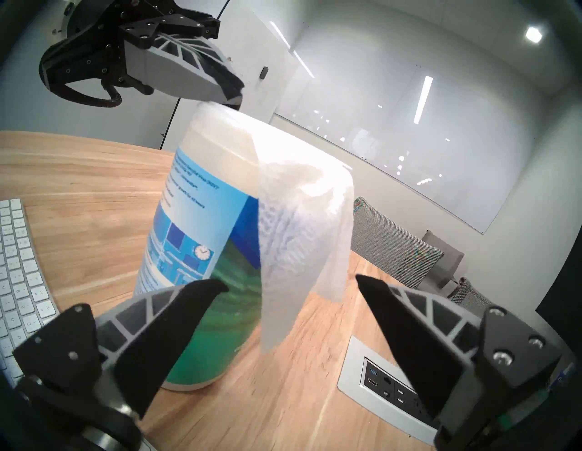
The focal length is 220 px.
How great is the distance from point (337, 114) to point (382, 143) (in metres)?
0.62

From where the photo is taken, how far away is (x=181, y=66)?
0.355 feet

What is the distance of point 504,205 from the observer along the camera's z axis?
184.0 cm

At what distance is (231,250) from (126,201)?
36.2 centimetres

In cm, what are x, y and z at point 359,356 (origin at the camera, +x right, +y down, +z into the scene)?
(10.9, 20.8, 31.5)

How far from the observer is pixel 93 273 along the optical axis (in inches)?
8.33

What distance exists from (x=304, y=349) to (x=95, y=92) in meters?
1.99

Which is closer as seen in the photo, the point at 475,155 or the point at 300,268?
the point at 300,268

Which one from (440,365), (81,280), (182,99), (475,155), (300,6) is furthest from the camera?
(300,6)

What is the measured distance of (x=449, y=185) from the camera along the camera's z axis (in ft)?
6.79

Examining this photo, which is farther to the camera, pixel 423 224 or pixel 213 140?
pixel 423 224

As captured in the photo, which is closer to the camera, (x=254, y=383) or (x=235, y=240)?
(x=235, y=240)

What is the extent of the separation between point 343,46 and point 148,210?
3.02 m

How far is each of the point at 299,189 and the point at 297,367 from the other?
24.4 cm

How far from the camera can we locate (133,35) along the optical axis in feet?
0.32

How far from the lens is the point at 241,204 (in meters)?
0.10

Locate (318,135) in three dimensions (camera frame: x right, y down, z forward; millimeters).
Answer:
(360, -1018, 2595)

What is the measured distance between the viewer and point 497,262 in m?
1.89

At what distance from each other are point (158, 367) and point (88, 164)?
518 mm

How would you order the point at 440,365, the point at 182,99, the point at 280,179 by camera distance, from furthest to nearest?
the point at 182,99
the point at 280,179
the point at 440,365

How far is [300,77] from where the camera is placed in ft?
8.63

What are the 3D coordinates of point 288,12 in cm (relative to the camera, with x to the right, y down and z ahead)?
(1.0, -240.1, 219.5)

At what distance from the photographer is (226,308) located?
129 millimetres
